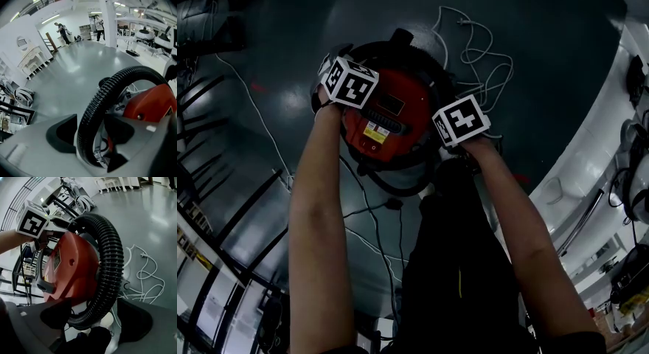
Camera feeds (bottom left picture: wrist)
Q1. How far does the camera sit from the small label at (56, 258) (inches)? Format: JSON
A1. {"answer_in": 5.8}

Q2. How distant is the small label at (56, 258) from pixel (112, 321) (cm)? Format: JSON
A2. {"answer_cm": 58.3}

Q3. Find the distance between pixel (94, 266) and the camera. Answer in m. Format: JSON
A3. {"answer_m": 0.123}

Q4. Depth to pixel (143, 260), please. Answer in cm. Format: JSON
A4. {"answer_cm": 34.8}

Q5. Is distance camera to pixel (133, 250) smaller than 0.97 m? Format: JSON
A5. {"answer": true}

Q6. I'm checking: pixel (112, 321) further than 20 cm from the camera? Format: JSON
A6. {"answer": true}

